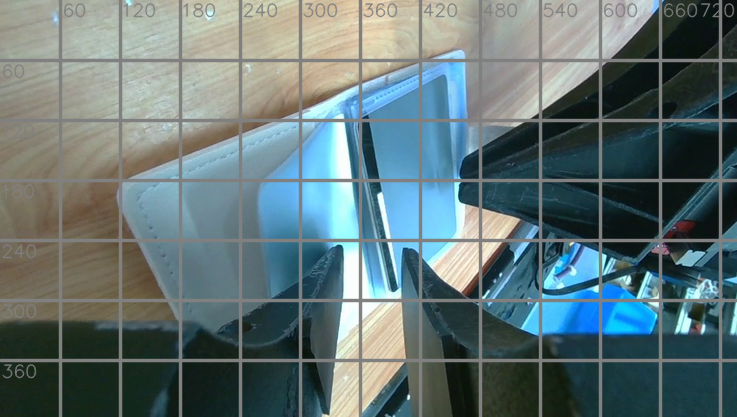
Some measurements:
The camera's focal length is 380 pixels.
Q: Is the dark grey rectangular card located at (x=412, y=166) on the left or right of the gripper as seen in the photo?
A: right
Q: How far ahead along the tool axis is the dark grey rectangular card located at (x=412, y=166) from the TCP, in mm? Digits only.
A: 39
